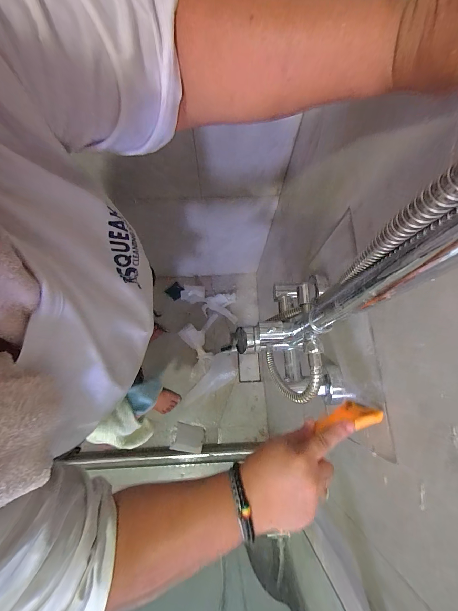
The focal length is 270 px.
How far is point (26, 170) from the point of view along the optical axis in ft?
0.60

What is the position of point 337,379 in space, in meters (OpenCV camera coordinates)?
(0.154, 0.105, 0.386)

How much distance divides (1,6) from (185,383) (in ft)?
3.65

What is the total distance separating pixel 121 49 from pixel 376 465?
1.475 feet

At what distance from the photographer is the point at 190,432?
1.10 m

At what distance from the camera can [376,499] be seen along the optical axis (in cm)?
31.7

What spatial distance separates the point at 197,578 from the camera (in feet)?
2.49

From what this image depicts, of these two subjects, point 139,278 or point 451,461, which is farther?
point 139,278

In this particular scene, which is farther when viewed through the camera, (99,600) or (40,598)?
(99,600)

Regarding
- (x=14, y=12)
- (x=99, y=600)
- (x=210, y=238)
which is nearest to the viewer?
(x=14, y=12)

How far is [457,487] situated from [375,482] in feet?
0.42

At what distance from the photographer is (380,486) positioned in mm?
303

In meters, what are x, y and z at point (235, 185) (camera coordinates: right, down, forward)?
(0.015, -0.303, 0.685)

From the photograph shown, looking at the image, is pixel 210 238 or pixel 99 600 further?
pixel 210 238

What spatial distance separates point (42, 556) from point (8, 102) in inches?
12.15

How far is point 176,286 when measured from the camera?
1.24 meters

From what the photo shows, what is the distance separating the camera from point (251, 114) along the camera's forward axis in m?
0.23

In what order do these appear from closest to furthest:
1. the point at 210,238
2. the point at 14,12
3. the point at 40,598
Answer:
the point at 14,12
the point at 40,598
the point at 210,238

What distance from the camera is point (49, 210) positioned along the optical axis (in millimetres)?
202

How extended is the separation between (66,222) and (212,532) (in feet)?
1.00

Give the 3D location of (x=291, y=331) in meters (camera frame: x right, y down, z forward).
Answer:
(0.084, 0.035, 0.363)

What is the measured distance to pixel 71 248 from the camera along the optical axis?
219mm

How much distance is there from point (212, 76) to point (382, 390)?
33.5 cm
